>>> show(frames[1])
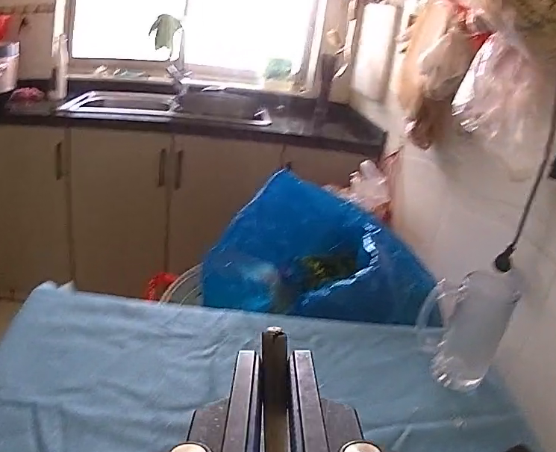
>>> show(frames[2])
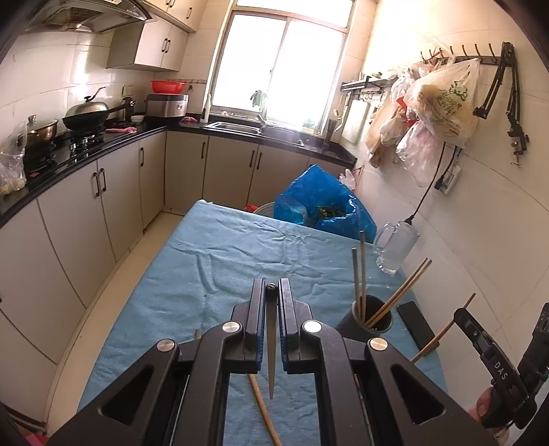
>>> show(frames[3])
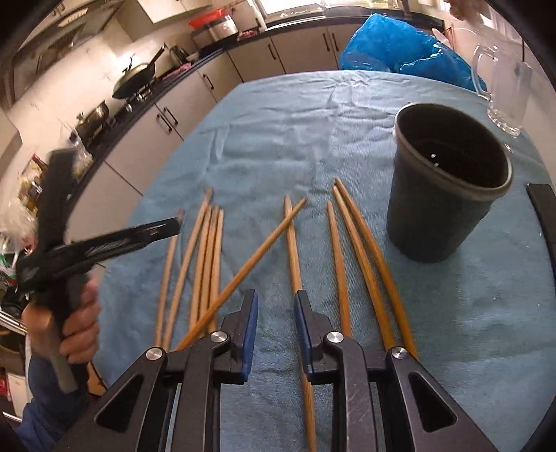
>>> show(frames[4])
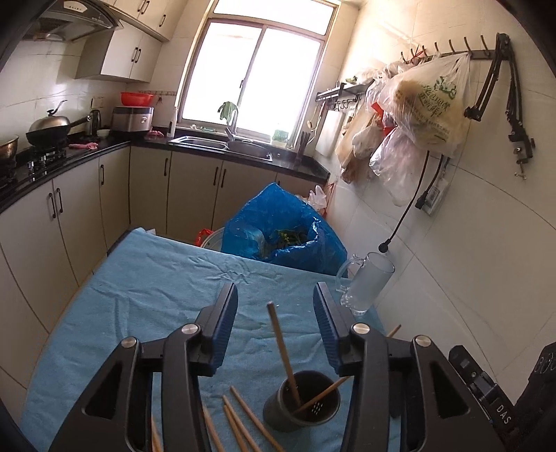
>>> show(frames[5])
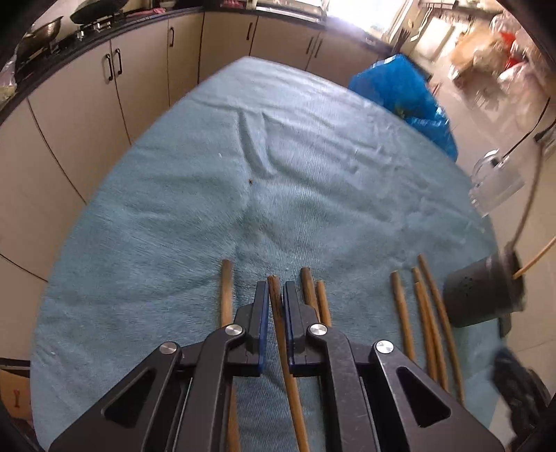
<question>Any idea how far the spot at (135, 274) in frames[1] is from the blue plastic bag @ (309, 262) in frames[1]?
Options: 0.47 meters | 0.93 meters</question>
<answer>0.93 meters</answer>
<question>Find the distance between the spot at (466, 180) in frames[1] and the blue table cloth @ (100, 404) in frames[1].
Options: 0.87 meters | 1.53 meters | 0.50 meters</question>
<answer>0.87 meters</answer>
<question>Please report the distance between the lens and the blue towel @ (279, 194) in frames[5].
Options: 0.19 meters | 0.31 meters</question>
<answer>0.19 meters</answer>
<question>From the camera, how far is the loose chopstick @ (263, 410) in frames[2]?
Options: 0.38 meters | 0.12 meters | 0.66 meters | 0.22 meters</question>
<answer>0.22 meters</answer>
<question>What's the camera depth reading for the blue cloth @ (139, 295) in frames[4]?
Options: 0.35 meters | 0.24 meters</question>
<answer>0.35 meters</answer>
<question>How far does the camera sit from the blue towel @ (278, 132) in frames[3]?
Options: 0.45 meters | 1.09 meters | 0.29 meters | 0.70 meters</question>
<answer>0.29 meters</answer>
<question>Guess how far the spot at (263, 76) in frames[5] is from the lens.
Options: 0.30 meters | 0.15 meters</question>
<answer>0.30 meters</answer>
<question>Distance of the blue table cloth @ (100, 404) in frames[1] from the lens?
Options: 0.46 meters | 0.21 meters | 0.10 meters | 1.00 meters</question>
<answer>0.46 meters</answer>
